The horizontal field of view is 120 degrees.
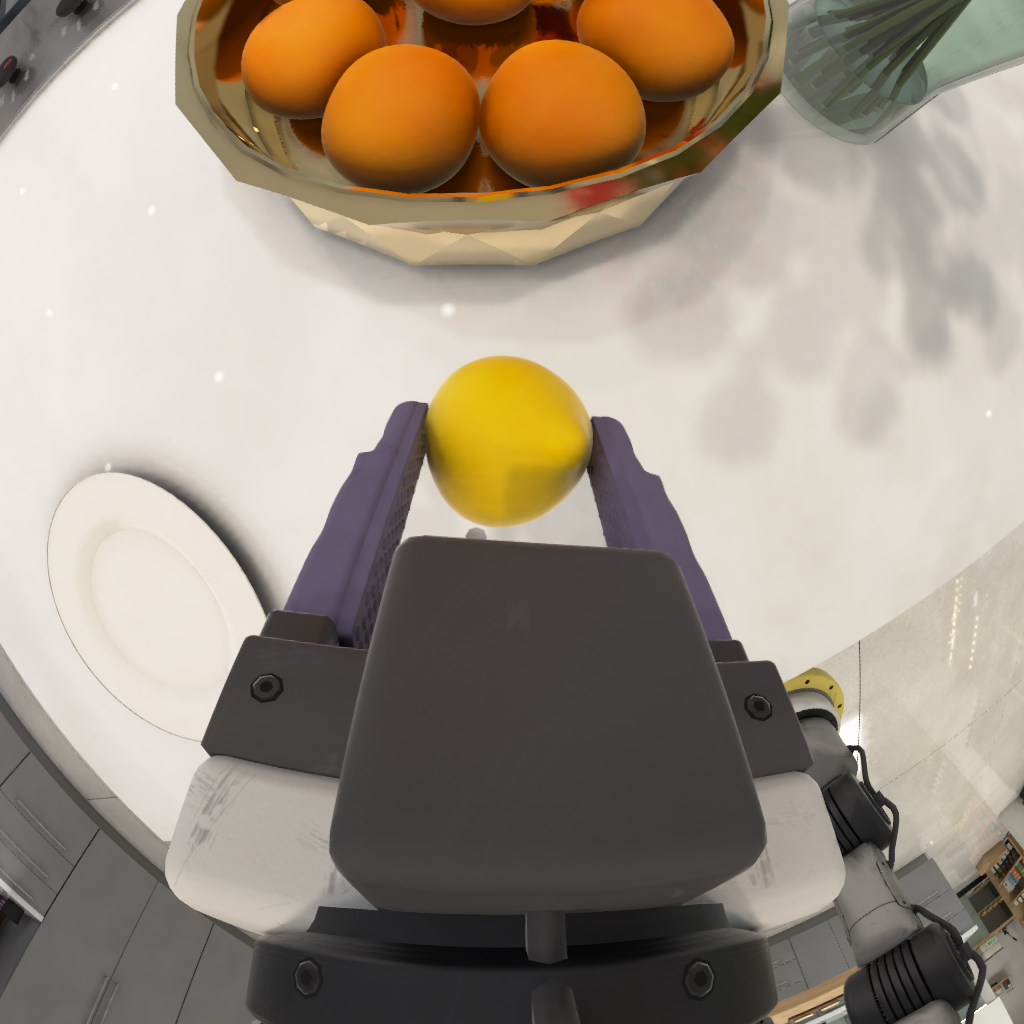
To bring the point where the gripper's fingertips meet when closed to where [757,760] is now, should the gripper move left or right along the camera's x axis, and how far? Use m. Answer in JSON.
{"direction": "right", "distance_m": 0.033}

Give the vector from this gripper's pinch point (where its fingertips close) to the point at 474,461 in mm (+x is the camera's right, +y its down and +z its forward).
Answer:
(-9, 14, -31)

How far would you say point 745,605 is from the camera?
13.94 inches

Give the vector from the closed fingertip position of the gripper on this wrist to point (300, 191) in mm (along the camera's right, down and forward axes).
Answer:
(-91, -112, 2)

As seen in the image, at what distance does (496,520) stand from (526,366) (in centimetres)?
4.8

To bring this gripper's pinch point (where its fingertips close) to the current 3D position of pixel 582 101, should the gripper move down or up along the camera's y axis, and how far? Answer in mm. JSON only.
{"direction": "up", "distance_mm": 141}

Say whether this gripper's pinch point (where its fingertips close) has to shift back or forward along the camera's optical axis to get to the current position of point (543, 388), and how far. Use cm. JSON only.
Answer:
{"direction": "back", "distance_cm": 2.9}

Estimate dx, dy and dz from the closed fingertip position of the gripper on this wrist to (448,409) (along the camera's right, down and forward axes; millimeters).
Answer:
(-17, -2, -27)

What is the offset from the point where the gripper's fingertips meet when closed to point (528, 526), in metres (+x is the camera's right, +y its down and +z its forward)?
(0.012, 0.038, 0.164)

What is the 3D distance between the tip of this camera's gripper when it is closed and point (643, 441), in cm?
17.2

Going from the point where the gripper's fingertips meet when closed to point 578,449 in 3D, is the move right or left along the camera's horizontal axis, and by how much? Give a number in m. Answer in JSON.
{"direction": "right", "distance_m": 0.019}

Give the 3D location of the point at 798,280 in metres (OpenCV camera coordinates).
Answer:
(0.200, -0.162, 0.276)

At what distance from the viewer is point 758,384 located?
11.81 inches

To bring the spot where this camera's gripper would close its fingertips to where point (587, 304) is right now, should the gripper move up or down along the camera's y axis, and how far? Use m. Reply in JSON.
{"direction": "up", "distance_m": 0.101}

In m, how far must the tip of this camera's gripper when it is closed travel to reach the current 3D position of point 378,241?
0.17

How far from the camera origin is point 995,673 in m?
1.61

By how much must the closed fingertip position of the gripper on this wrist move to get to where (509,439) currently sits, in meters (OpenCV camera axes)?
(0.001, 0.009, -0.035)

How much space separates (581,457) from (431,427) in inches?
1.82

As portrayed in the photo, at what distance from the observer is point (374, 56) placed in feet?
0.47

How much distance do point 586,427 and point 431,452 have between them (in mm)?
47
